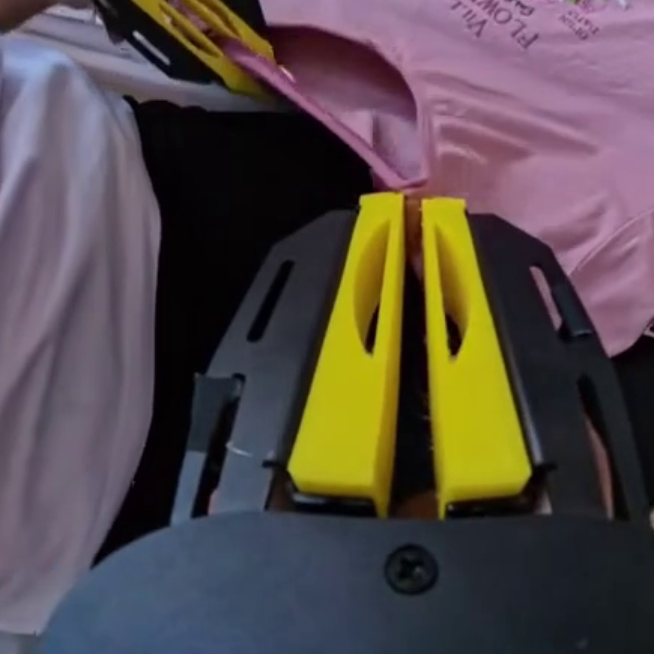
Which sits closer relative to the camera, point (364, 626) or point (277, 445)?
point (364, 626)

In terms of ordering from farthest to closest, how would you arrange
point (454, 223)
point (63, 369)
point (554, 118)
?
1. point (554, 118)
2. point (63, 369)
3. point (454, 223)

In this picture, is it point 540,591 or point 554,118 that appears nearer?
point 540,591

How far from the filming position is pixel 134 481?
24.9 centimetres

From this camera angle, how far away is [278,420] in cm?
7.4

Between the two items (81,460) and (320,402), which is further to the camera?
(81,460)

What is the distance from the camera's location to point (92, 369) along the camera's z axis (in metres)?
0.21

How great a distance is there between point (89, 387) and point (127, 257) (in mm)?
76

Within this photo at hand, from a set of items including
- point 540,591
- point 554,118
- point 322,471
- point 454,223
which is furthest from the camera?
point 554,118

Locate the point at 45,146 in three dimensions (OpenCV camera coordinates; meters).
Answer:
(-0.162, -0.090, 0.198)

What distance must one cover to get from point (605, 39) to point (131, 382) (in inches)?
16.40

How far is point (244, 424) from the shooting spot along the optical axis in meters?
0.07

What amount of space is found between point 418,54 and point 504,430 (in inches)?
11.98

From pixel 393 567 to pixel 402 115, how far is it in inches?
11.86

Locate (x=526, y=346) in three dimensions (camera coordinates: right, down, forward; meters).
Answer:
(0.038, 0.005, 0.074)

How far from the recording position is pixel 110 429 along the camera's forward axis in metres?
0.22

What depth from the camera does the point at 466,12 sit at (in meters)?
0.26

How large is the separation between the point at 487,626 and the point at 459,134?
285 mm

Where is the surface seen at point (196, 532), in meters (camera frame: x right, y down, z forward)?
(-0.020, 0.030, 0.057)

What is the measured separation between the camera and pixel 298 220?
0.943 ft

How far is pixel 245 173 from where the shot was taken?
29.3cm

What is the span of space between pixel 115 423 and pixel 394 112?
27.9 centimetres

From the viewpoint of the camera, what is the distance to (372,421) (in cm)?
7.1
